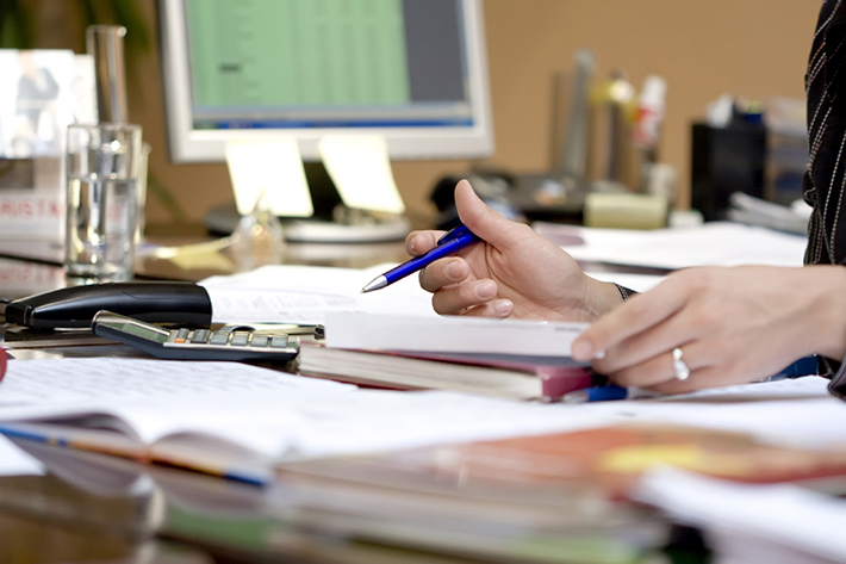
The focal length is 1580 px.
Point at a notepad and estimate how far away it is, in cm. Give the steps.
Pixel: (445, 373)
Opposite edges: (299, 361), (590, 383)
Apparent size = sqrt((590 - 299)^2 + (383 - 361)^2) = 292 px
Real size: about 17.8 cm
Distance = focal length * real size / apparent size = 1580 * 17.8 / 292 = 96.3 cm
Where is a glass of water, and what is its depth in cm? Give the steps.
Pixel: (101, 202)
Opposite edges: (97, 282), (106, 123)
Apparent size = sqrt((106 - 97)^2 + (282 - 123)^2) = 159 px
Real size: about 14.3 cm
Distance = focal length * real size / apparent size = 1580 * 14.3 / 159 = 142.1 cm
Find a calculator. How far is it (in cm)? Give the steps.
Pixel: (198, 341)
Opposite edges: (91, 327), (298, 351)
Apparent size = sqrt((298 - 91)^2 + (351 - 327)^2) = 208 px
Real size: about 14.1 cm
Distance = focal length * real size / apparent size = 1580 * 14.1 / 208 = 107.1 cm
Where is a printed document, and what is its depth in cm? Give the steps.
Pixel: (308, 293)
Opposite edges: (210, 296), (429, 293)
Apparent size = sqrt((429 - 210)^2 + (296 - 293)^2) = 219 px
Real size: about 17.2 cm
Distance = focal length * real size / apparent size = 1580 * 17.2 / 219 = 124.1 cm
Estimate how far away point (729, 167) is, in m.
2.205
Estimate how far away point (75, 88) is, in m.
1.701
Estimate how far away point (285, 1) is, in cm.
184.8
